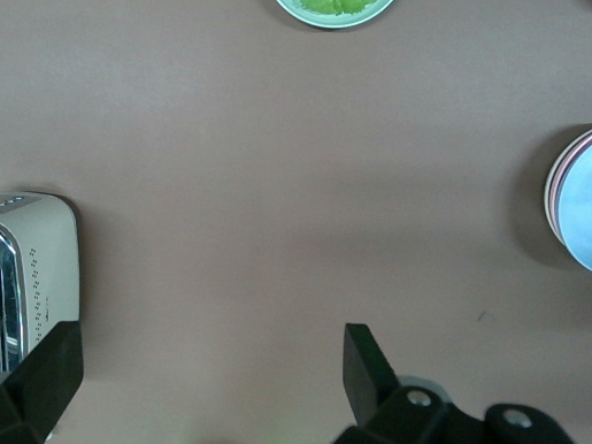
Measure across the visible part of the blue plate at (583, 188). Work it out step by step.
Real size ≈ 14.9 cm
Opposite edges: (581, 153), (581, 262)
Apparent size = 262 - 153 = 109 px
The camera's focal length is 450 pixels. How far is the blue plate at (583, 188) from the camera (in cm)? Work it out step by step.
Depth = focal length * real size / apparent size = 450 * 14.9 / 109 = 61.5 cm
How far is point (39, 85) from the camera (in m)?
0.632
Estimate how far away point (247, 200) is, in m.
0.645
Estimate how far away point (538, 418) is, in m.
0.094
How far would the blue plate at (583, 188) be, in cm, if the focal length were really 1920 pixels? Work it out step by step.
Depth = focal length * real size / apparent size = 1920 * 14.9 / 109 = 262.5 cm
